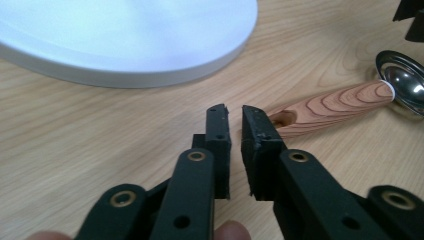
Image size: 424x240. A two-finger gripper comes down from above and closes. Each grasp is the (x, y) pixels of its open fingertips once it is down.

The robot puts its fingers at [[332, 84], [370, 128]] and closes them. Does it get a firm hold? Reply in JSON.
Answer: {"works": true}

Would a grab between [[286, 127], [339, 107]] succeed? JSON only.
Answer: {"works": false, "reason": "too_narrow"}

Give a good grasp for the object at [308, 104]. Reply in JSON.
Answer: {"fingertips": [[314, 86], [351, 139]]}

